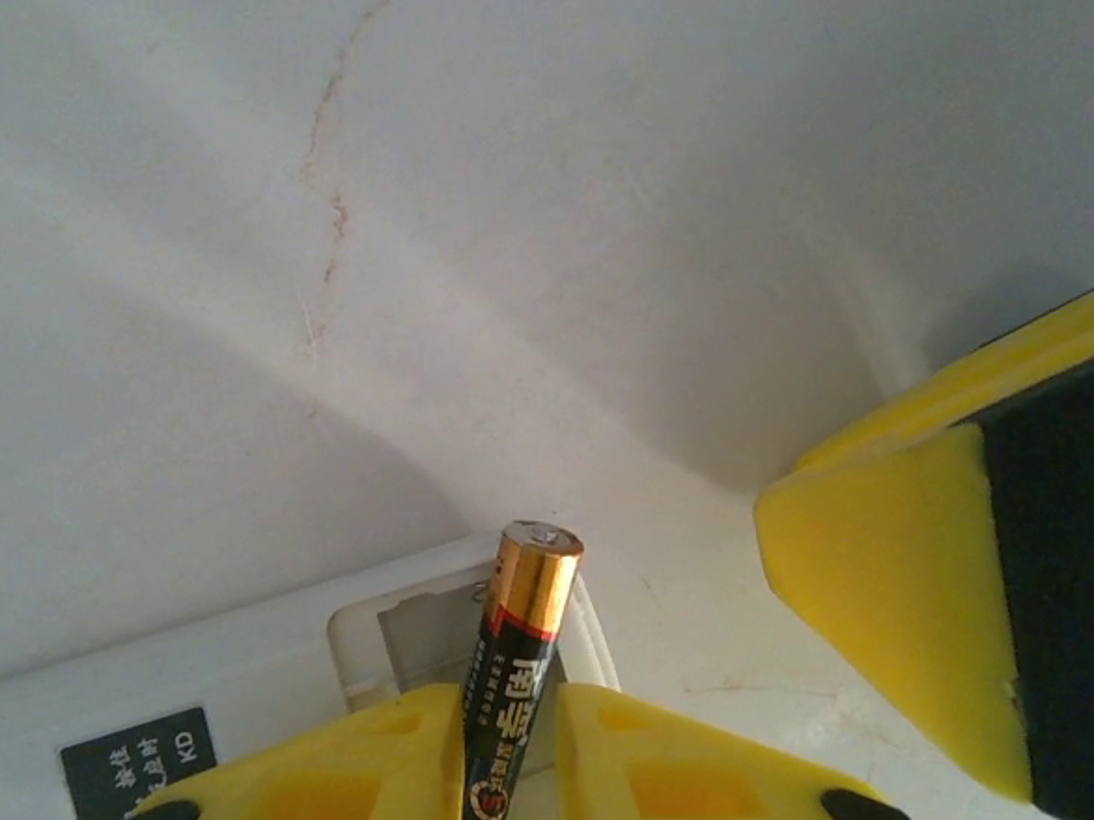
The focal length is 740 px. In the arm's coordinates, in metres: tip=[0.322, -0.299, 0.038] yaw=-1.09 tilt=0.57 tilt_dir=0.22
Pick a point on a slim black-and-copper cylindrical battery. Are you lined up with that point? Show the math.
Slim black-and-copper cylindrical battery: pixel (540, 555)
Going straight down, the gripper lands at: (509, 720)
Error right in the image: about 0.002 m
Error up in the image: about 0.021 m
Image right, in the arm's axes = (cos(yaw), sin(yaw)) = (cos(-1.09), sin(-1.09)) = (0.462, -0.887)
Image up, in the arm's axes = (-sin(yaw), cos(yaw)) = (0.887, 0.462)
Move = error right * image right + error up * image up = 0.002 * (0.462, -0.887) + 0.021 * (0.887, 0.462) = (0.020, 0.008) m
Target = tip + move = (0.322, -0.299) + (0.020, 0.008) = (0.342, -0.291) m
Length of the move = sqrt(0.020^2 + 0.008^2) = 0.022 m
Lined up (within 0.02 m)? 0.022 >= 0.02, so no
